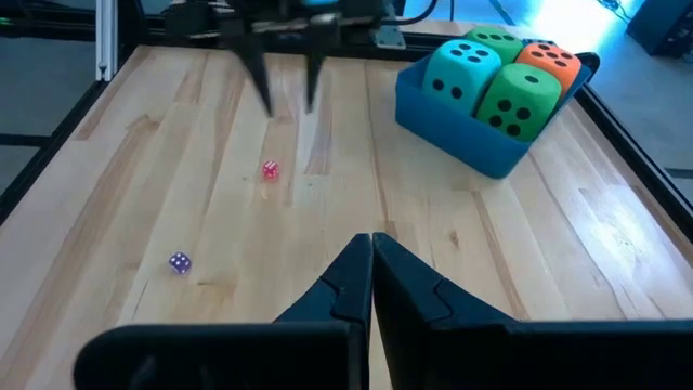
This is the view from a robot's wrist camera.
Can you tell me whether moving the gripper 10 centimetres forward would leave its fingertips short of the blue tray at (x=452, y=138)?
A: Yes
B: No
A

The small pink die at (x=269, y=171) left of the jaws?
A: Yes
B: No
A

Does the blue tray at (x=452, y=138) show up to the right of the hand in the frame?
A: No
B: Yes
B

